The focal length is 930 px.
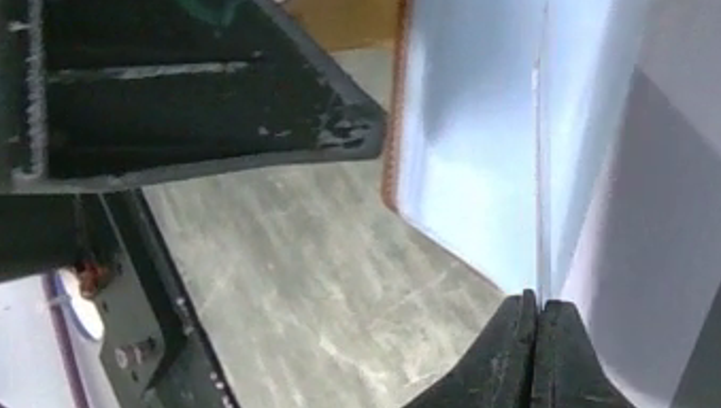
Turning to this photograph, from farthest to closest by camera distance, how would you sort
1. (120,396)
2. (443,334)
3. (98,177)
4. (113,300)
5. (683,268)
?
(120,396) → (113,300) → (443,334) → (98,177) → (683,268)

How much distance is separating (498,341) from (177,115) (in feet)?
0.386

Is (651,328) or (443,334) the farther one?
(443,334)

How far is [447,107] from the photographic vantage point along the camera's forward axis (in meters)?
0.232

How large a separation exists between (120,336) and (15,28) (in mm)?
322

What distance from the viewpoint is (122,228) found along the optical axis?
1.508ft

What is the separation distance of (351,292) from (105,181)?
0.127 m

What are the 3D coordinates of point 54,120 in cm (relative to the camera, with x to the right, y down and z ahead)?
(-6.1, -1.7, 20.8)

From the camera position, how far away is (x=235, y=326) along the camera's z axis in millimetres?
402

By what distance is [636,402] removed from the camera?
0.637ft

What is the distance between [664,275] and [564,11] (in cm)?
5.9

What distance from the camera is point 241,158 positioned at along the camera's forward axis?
22.2 cm

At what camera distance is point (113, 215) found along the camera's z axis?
18.16 inches

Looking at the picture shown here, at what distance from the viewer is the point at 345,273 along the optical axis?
0.316 meters

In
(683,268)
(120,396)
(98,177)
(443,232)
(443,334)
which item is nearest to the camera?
(683,268)

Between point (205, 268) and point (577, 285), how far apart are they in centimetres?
23.8

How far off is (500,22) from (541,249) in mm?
53

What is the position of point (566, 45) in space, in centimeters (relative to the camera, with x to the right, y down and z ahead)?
(4.4, -3.4, 19.3)

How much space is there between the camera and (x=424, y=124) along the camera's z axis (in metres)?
0.242

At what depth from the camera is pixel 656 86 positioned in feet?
0.577

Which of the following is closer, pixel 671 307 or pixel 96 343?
pixel 671 307

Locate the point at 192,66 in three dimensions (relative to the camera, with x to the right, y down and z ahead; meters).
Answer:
(-0.035, -0.030, 0.214)

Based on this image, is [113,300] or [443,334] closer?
[443,334]
